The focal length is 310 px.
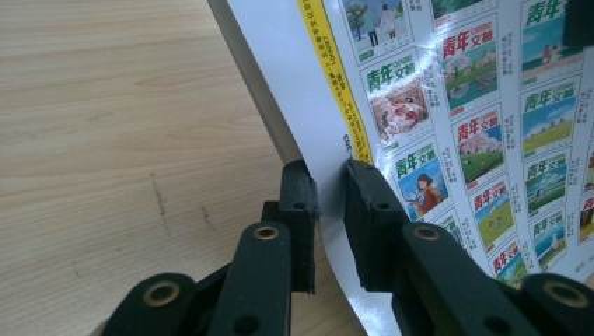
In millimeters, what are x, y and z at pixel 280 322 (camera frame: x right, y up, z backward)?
(-3, -24, -47)

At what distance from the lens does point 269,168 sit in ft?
0.659

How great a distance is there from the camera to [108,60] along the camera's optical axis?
22.4cm

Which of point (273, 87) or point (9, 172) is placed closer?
point (273, 87)

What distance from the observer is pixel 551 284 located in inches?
2.20

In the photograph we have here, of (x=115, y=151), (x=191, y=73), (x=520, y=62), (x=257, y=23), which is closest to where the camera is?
(x=257, y=23)

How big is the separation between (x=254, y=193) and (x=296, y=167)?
9.7 centimetres

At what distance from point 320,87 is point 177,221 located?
0.118m

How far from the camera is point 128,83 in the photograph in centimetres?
21.6

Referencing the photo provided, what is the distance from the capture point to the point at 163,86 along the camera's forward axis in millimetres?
222

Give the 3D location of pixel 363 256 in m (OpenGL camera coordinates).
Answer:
(0.017, -0.022, -0.077)

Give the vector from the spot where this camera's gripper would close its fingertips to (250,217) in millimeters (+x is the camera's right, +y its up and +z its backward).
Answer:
(-37, -21, -64)

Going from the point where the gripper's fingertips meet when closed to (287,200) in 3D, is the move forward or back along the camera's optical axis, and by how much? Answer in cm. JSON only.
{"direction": "back", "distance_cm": 3.5}

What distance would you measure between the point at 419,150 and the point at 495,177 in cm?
5.0

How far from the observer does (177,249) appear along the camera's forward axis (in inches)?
6.21

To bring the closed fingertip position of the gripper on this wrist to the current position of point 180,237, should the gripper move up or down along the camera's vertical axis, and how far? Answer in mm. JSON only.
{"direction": "down", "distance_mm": 29}

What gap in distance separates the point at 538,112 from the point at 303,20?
0.119 meters

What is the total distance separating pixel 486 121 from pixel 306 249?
10.5 centimetres

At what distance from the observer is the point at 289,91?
8.4 centimetres

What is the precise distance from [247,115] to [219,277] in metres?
0.170

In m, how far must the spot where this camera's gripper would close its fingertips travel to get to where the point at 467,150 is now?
0.069

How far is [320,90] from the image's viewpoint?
0.293 ft

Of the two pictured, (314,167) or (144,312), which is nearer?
(144,312)

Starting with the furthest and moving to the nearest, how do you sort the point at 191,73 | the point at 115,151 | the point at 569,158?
the point at 191,73 > the point at 115,151 > the point at 569,158

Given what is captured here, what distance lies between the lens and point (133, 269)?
0.484 feet

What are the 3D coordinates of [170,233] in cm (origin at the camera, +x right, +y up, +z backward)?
(-6.8, -3.5, -16.2)

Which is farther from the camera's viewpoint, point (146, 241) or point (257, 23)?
point (146, 241)
